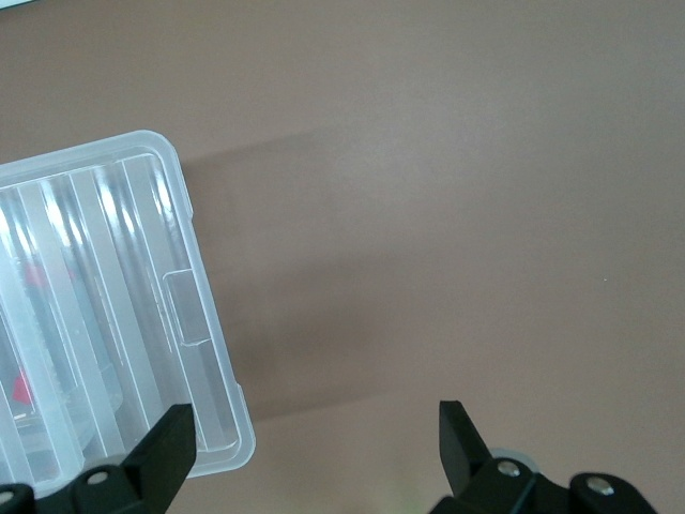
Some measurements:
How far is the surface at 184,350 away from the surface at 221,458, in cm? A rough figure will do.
14cm

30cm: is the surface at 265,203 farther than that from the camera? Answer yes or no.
Yes

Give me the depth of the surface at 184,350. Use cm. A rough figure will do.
50cm

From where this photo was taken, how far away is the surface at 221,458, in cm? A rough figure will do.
50cm

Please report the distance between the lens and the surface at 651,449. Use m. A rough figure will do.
0.66m

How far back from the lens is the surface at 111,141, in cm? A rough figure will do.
42cm

